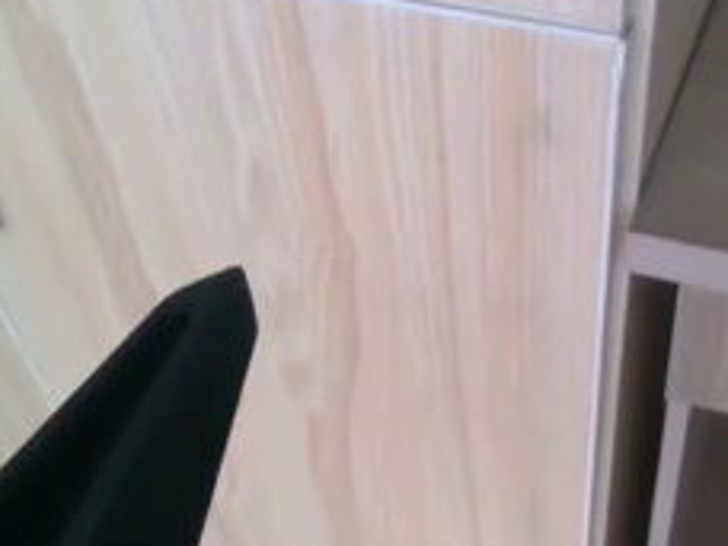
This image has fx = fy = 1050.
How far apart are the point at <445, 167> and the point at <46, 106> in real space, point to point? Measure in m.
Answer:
0.244 metres
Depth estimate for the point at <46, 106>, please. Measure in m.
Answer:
0.648 metres
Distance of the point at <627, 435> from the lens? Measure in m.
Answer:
0.698 metres
